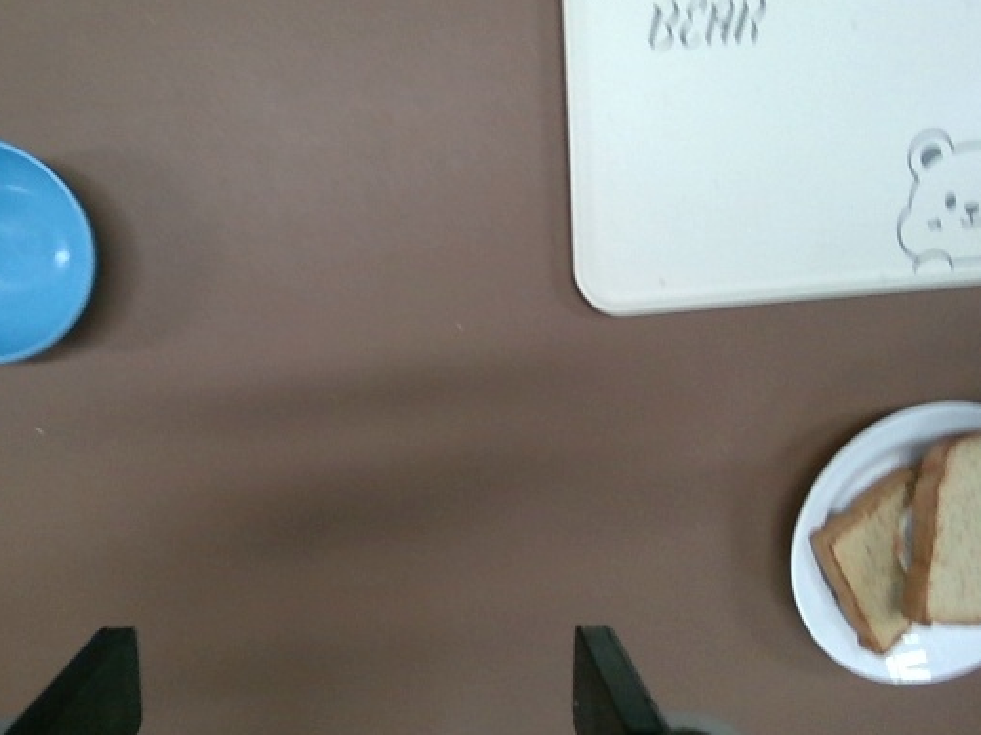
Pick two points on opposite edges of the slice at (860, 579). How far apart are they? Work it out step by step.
Real size ~ 11.5 cm
Edge pixels: (859, 642), (863, 493)
Apparent size = sqrt((863 - 859)**2 + (642 - 493)**2) = 149 px
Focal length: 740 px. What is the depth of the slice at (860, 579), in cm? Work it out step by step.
Distance = focal length * real size / apparent size = 740 * 11.5 / 149 = 57.1 cm
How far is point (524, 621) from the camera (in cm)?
56.3
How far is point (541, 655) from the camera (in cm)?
56.9
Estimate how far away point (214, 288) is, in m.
0.502
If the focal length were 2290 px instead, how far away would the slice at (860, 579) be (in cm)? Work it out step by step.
Distance = focal length * real size / apparent size = 2290 * 11.5 / 149 = 176.7 cm
